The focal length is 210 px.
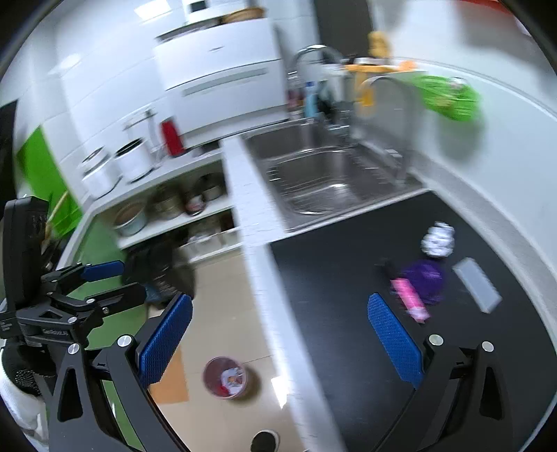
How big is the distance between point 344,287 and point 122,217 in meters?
1.56

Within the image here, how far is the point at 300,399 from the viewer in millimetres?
212

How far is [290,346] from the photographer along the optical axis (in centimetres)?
26.7

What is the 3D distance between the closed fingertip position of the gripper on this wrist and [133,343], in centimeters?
9.0

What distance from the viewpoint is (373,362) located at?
22.8 cm

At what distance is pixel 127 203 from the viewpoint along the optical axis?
130.1cm

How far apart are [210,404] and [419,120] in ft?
4.82

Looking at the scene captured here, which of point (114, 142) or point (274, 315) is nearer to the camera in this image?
point (274, 315)

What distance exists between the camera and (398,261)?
0.33 metres

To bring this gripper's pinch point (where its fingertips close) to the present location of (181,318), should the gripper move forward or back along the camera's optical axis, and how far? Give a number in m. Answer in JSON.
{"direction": "back", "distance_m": 0.036}

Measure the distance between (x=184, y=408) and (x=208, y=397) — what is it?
0.18 meters

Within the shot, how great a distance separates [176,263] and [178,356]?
1.896 feet

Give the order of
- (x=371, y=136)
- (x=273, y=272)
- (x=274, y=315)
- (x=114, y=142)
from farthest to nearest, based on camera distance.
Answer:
1. (x=114, y=142)
2. (x=371, y=136)
3. (x=273, y=272)
4. (x=274, y=315)

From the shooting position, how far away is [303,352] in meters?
0.26

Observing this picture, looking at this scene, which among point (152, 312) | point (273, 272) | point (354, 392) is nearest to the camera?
point (354, 392)

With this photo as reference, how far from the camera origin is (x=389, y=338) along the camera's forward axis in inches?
3.23

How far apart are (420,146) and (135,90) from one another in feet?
4.88

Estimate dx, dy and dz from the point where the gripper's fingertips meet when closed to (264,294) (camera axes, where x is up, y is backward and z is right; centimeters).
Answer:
(-5.8, -20.6, -2.7)

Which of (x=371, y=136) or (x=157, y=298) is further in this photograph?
(x=157, y=298)

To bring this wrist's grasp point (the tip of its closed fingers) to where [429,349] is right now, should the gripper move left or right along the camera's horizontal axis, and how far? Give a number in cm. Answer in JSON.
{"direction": "right", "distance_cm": 5.6}

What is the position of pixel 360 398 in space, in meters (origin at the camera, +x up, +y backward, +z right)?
(-0.203, -0.197, 0.100)

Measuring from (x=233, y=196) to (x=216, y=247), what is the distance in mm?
967

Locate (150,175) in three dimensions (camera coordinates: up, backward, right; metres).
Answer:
(0.340, -1.003, -0.725)

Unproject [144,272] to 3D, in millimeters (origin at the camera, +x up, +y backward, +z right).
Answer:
(-209, -1052, -788)

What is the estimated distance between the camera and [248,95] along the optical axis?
832 mm

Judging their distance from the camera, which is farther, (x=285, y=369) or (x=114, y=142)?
(x=114, y=142)

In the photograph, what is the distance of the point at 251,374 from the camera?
0.93m
